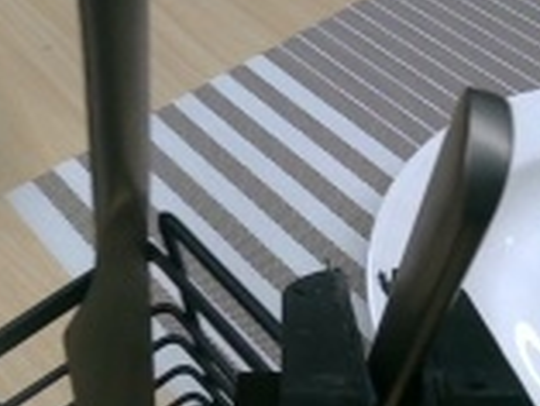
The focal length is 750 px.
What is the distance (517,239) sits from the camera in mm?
304

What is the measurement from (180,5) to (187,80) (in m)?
0.065

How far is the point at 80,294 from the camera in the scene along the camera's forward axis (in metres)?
0.156

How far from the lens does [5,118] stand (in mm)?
387

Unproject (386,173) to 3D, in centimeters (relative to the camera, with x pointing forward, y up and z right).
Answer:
(34.5, 1.3, 5.4)

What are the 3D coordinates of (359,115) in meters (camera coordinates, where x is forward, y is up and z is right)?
(0.372, 0.042, 0.044)

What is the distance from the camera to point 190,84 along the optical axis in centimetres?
39.4

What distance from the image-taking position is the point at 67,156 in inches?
14.39

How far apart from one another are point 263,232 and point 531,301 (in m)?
0.115

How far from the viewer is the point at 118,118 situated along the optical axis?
0.445 ft

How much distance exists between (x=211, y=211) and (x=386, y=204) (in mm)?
86

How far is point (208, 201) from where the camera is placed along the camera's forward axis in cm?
34.1

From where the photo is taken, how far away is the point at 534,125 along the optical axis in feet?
1.038

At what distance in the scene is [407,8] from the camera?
1.397ft

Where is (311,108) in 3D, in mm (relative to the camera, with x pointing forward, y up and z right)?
(376, 46, 21)

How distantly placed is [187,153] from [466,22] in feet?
0.568

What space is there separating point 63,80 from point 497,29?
0.761 ft
